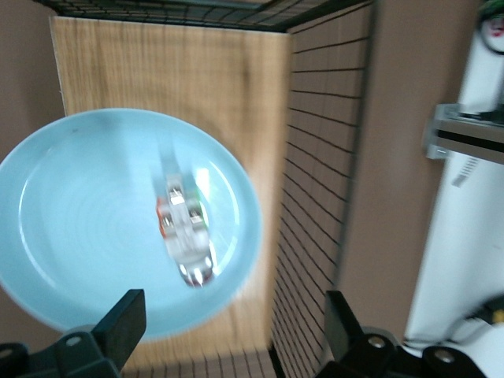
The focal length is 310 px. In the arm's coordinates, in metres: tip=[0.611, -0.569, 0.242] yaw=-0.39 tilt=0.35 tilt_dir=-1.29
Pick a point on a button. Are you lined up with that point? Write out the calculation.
Button: at (186, 228)
Going straight down, the gripper lands at: (218, 241)
Offset right in the picture ≈ -0.023 m
Offset up in the picture ≈ 0.016 m
Picture right, in the arm's axes = (cos(yaw), sin(yaw)) = (cos(-0.39), sin(-0.39)) = (0.925, -0.380)
Picture up, in the arm's axes = (-sin(yaw), cos(yaw)) = (0.380, 0.925)
Move = offset right × picture right + offset up × picture up = -0.023 × (0.925, -0.380) + 0.016 × (0.380, 0.925) = (-0.015, 0.024) m
Goal = tip + move = (0.611, -0.569) + (-0.015, 0.024) = (0.596, -0.545) m
Length of the move = √((-0.015)² + 0.024²) = 0.028 m
Lined up (within 0.02 m)? 0.028 ≥ 0.02, so no
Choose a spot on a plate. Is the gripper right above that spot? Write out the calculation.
Plate: at (71, 236)
Going straight down, the gripper lands at: (218, 241)
Offset right in the picture ≈ -0.102 m
Offset up in the picture ≈ 0.014 m
Picture right, in the arm's axes = (cos(yaw), sin(yaw)) = (cos(-0.39), sin(-0.39)) = (0.925, -0.380)
Picture up, in the arm's axes = (-sin(yaw), cos(yaw)) = (0.380, 0.925)
Move = offset right × picture right + offset up × picture up = -0.102 × (0.925, -0.380) + 0.014 × (0.380, 0.925) = (-0.089, 0.052) m
Goal = tip + move = (0.611, -0.569) + (-0.089, 0.052) = (0.522, -0.517) m
Length of the move = √((-0.089)² + 0.052²) = 0.103 m
Lined up (within 0.02 m)? 0.103 ≥ 0.02, so no
